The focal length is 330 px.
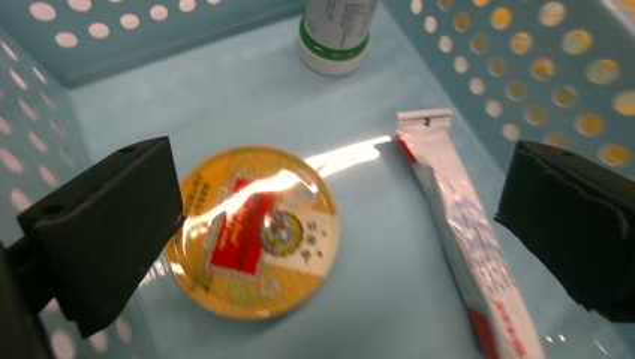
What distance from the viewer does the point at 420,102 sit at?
0.619 ft

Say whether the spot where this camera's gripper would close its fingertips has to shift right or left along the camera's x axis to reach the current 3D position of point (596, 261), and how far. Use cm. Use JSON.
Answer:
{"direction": "right", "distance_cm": 4.9}

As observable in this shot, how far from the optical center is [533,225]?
0.253 ft

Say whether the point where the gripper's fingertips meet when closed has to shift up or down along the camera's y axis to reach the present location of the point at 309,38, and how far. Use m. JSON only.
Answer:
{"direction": "up", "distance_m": 0.070}

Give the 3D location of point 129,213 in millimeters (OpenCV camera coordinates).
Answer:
(-38, 7, 66)

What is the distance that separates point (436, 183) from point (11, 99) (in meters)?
0.18

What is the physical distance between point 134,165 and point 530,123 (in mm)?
166

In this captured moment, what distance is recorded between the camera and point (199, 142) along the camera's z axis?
0.545ft

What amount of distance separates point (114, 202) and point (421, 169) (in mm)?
134

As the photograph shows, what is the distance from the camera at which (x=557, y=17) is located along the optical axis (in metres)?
0.13

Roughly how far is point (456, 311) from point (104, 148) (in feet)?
0.62

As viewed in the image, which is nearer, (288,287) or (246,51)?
(288,287)

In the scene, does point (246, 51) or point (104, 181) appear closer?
point (104, 181)

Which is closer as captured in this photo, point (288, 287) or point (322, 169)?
point (288, 287)

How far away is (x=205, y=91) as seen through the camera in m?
0.18

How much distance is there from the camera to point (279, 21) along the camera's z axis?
19.6cm

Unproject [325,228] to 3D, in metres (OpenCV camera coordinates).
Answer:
(0.003, 0.020, 0.134)

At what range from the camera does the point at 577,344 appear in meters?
0.15

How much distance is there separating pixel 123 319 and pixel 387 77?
17.6cm

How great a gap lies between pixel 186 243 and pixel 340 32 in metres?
0.12

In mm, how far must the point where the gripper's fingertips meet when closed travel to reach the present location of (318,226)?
36

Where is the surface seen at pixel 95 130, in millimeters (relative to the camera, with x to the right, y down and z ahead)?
(-112, -25, 162)

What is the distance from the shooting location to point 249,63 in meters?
0.18

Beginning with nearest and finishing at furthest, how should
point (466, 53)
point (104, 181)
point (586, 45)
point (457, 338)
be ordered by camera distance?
1. point (104, 181)
2. point (586, 45)
3. point (457, 338)
4. point (466, 53)

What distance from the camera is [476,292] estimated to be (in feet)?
0.46

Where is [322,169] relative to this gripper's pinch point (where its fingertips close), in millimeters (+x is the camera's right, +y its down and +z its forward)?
(-2, -1, 59)

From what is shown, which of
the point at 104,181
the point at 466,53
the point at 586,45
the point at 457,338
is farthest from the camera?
the point at 466,53
